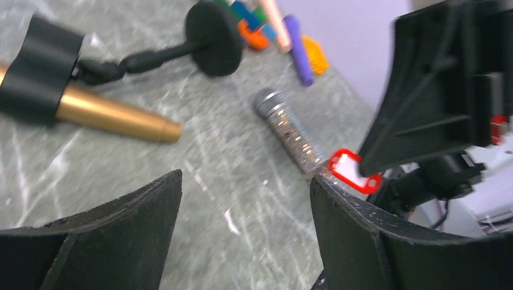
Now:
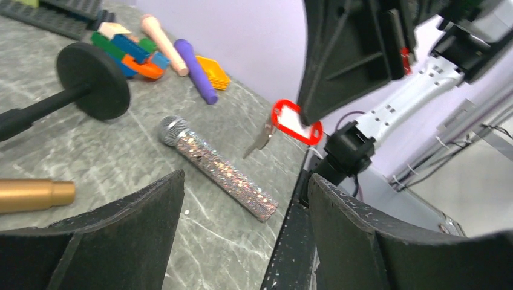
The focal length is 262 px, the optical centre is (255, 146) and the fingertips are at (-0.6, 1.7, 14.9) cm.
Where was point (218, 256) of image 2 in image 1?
[285, 233]
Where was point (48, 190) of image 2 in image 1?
[162, 126]
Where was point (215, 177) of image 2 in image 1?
[297, 158]
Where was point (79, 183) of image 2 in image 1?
[182, 127]
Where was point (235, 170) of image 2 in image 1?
[318, 155]
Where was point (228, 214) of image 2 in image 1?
[302, 196]
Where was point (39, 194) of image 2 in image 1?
[156, 127]
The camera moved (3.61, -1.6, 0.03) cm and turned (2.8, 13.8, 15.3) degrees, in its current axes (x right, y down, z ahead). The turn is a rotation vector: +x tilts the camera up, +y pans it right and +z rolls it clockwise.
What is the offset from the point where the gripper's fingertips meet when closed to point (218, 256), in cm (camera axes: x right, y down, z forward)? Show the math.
In image 1: (285, 233)
Lens distortion: small
Without the rotation = (285, 233) rotated by (-2.8, -13.8, -15.3) degrees = (246, 244)
Shift in x = 246 − 218 = 28 px
Pixels from centre = 246 − 255 = -9 px
Depth = (focal length × move right − pixels from centre × move ahead) ÷ shift = (262 × 3.61 − (-9) × 0.03) ÷ 28 = (945.82 − (-0.27)) ÷ 28 = 946.09 ÷ 28 = 33.8 cm
Right of the camera ≈ -4.9 cm
Down from the camera ≈ 14.3 cm
From the fingertips = (right, down, depth) − fingertips = (-4.9, 14.3, 33.8) − (-0.6, 1.7, 14.9) = (-4.3, 12.6, 18.9) cm
Between the fingers? no
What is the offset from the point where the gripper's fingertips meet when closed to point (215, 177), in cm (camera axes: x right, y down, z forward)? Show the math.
In image 1: (297, 158)
Lens distortion: small
Without the rotation = (297, 158) rotated by (-2.8, -13.8, -15.3) degrees = (238, 168)
Shift in x = 238 − 215 = 23 px
Pixels from centre = 238 − 255 = -17 px
Depth = (focal length × move right − pixels from centre × move ahead) ÷ shift = (262 × 3.61 − (-17) × 0.03) ÷ 23 = (945.82 − (-0.51)) ÷ 23 = 946.33 ÷ 23 = 41.1 cm
Right of the camera = (x − centre x) × depth ÷ focal length = (215 − 255) × 41.1 ÷ 262 = -6.3 cm
Down from the camera = (y − centre y) × depth ÷ focal length = (177 − 146) × 41.1 ÷ 262 = 4.9 cm
From the fingertips = (right, down, depth) − fingertips = (-6.3, 4.9, 41.1) − (-0.6, 1.7, 14.9) = (-5.7, 3.2, 26.2) cm
Between the fingers? no
